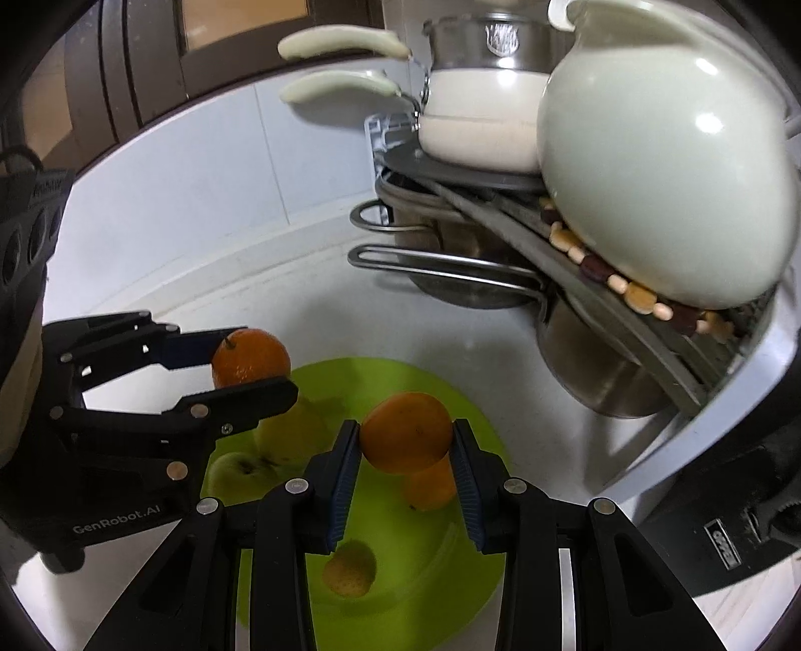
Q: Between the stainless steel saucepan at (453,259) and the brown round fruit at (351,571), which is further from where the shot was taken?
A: the stainless steel saucepan
